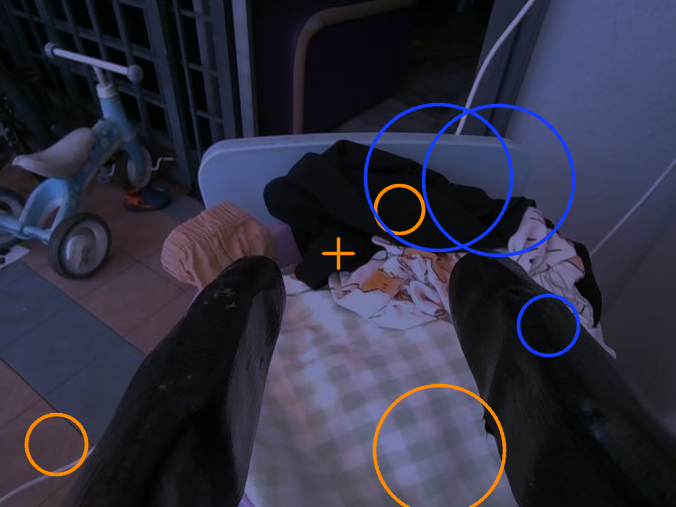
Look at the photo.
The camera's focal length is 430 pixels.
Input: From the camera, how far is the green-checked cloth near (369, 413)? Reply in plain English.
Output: 0.282 m from the camera.
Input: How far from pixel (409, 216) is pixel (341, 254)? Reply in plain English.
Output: Somewhere around 0.069 m.
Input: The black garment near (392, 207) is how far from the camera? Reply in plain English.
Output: 0.383 m, roughly.
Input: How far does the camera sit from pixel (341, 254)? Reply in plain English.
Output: Pixel (341, 254) sits about 0.386 m away.
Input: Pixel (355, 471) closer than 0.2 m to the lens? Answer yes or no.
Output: no
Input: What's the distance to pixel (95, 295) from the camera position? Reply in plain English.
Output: Maybe 1.065 m.
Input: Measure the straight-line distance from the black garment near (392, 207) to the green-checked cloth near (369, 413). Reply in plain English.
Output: Around 0.179 m, point to point.
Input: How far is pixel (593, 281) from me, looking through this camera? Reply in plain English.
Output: Approximately 0.365 m.
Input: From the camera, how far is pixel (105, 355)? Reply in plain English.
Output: Somewhere near 0.956 m.
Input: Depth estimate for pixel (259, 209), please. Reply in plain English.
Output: Close to 0.447 m.
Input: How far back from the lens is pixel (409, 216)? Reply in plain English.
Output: I'd say 0.378 m.
